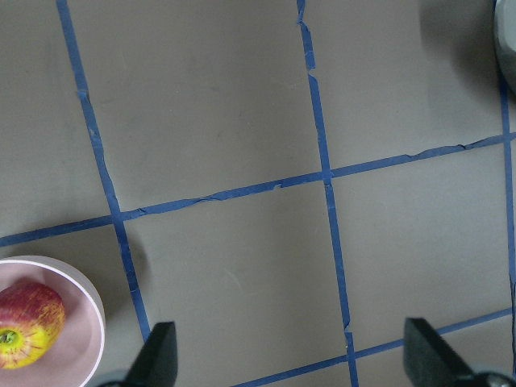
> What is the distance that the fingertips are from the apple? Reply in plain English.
28.7 cm, roughly.
